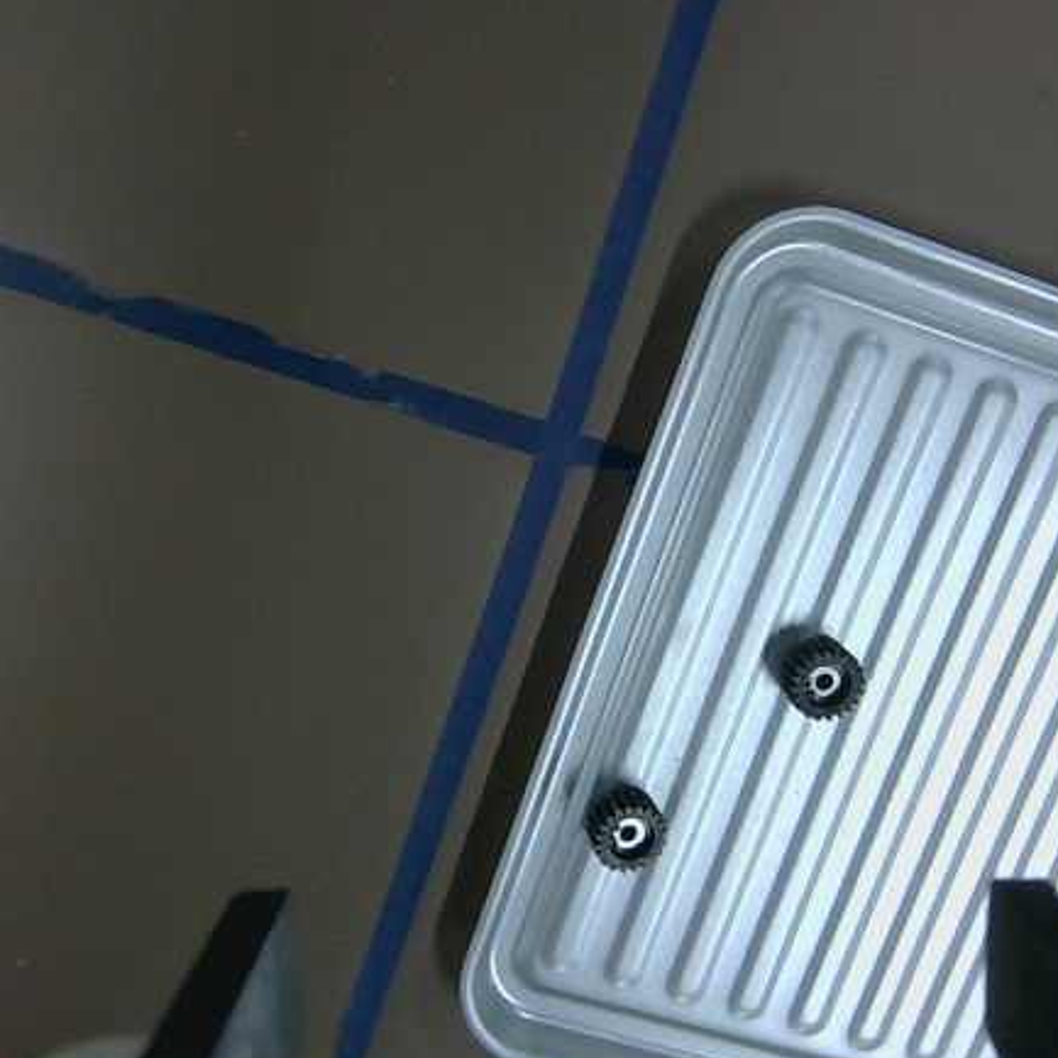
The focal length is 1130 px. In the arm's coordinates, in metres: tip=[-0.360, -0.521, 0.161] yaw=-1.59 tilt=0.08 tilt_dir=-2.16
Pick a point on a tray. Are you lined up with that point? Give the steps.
Tray: at (1037, 475)
Going straight down, the gripper lands at: (554, 629)
Error right in the picture ~ 0.137 m
Error up in the picture ~ 0.042 m
Picture right, in the arm's axes = (cos(yaw), sin(yaw)) = (cos(-1.59), sin(-1.59)) = (-0.019, -1.000)
Picture up, in the arm's axes = (-sin(yaw), cos(yaw)) = (1.000, -0.019)
Move = error right * picture right + error up * picture up = 0.137 * (-0.019, -1.000) + 0.042 * (1.000, -0.019) = (0.039, -0.138) m
Goal = tip + move = (-0.360, -0.521) + (0.039, -0.138) = (-0.321, -0.659) m
Distance to move = sqrt(0.039**2 + (-0.138)**2) = 0.143 m
Lined up (within 0.02 m)? 0.143 >= 0.02, so no
